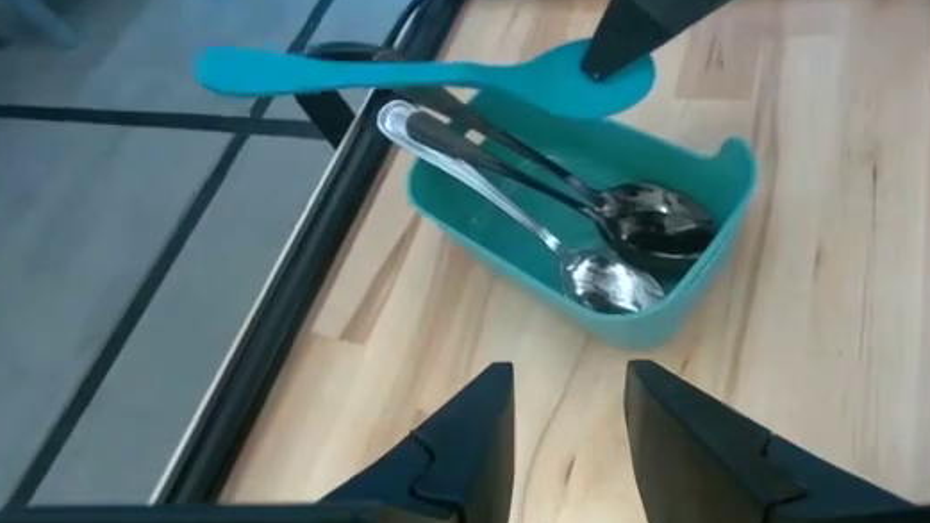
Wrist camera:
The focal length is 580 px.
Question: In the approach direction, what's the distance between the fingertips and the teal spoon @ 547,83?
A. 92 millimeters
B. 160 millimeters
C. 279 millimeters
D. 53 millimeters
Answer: B.

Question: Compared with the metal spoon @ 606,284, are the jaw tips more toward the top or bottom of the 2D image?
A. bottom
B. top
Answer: A.

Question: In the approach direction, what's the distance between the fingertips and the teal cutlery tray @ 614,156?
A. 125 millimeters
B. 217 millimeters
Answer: B.

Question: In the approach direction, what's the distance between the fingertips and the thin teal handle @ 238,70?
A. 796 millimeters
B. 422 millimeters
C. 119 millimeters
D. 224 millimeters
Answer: C.

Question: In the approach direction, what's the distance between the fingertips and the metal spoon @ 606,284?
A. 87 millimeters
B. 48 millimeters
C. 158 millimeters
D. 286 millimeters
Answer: C.

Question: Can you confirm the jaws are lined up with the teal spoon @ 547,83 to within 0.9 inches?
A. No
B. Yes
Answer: A.

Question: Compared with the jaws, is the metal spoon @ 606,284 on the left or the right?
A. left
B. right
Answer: B.

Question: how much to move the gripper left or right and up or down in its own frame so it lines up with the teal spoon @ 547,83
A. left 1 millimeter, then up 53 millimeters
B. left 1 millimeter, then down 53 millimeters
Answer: A.

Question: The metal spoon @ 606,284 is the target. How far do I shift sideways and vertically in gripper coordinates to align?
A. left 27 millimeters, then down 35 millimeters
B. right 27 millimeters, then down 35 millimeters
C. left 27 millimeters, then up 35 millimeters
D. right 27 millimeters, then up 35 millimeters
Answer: B.

